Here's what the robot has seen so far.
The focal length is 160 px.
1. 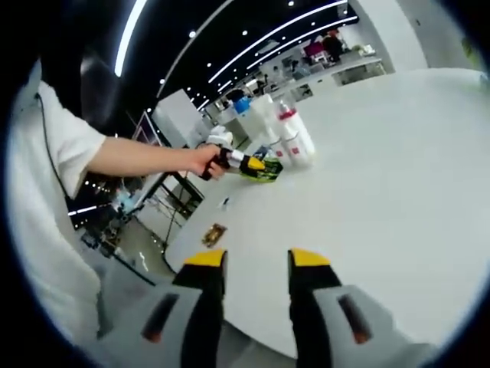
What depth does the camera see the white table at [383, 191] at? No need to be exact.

The depth is 187 mm.

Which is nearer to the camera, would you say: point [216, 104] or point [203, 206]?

Point [203, 206] is closer.

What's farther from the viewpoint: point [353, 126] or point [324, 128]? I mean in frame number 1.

It would be point [324, 128].

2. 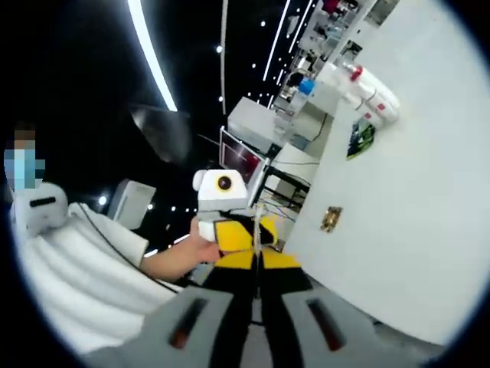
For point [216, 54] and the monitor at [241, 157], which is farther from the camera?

Point [216, 54], it's more distant.

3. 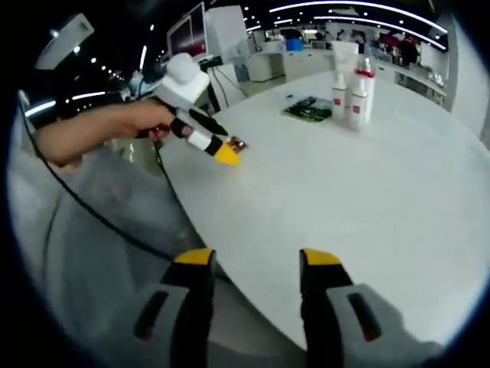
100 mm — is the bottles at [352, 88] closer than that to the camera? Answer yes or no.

No.

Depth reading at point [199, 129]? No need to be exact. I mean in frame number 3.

227 mm, roughly.

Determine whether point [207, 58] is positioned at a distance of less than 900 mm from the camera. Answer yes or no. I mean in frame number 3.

Yes.

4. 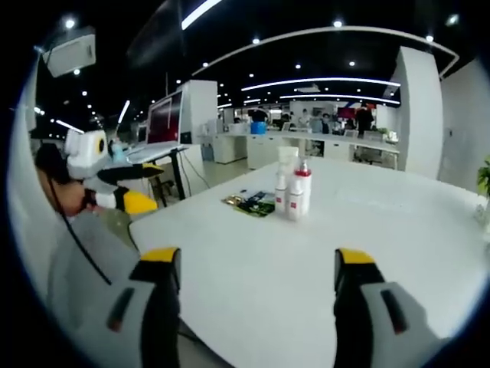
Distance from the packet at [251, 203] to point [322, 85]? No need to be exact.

Approximately 5550 mm.

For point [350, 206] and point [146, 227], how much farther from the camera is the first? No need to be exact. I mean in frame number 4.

Point [350, 206] sits 64 mm further back.

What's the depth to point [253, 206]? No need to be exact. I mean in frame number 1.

Looks like 362 mm.

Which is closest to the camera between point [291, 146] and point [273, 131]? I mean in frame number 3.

The closer one is point [291, 146].

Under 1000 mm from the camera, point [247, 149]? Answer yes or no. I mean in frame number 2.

Yes.

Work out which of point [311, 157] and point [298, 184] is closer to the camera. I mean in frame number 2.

The closer one is point [298, 184].

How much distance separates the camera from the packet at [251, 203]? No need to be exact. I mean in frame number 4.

About 503 mm.

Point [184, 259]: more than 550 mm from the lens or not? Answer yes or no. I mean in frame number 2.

No.

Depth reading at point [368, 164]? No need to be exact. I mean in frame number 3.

217 mm, roughly.

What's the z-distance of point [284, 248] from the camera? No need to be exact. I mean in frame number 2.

Roughly 494 mm.

